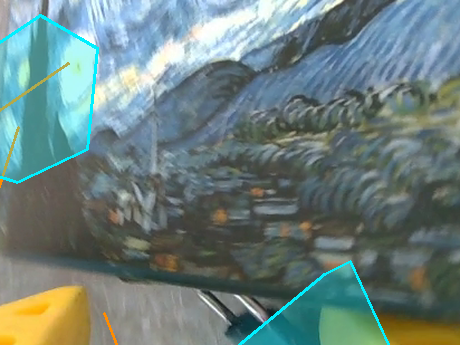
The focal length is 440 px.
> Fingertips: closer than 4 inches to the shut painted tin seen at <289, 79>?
yes
